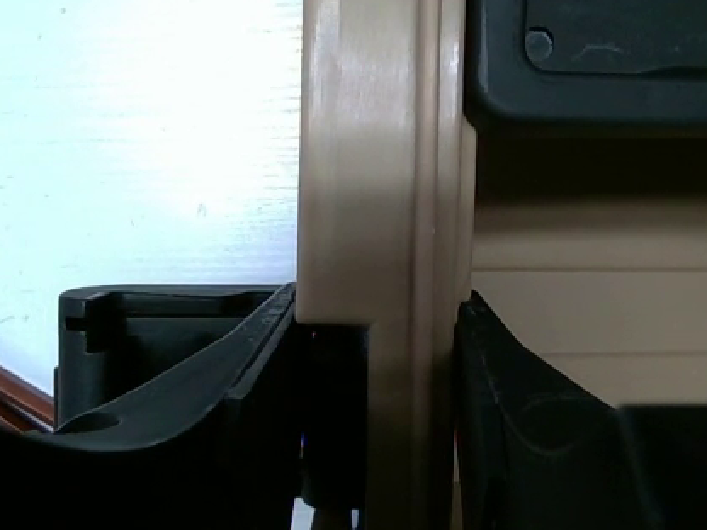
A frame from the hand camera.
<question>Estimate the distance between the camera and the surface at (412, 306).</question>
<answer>Around 4.4 in.</answer>
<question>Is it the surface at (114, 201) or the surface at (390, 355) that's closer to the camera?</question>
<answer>It's the surface at (390, 355).</answer>
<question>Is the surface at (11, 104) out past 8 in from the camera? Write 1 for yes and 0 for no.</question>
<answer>1</answer>
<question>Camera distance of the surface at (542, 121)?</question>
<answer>4.2 in or so.</answer>
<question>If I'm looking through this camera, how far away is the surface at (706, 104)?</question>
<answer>4.2 in from the camera.</answer>
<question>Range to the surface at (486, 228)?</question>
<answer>Somewhere near 10.8 in.</answer>
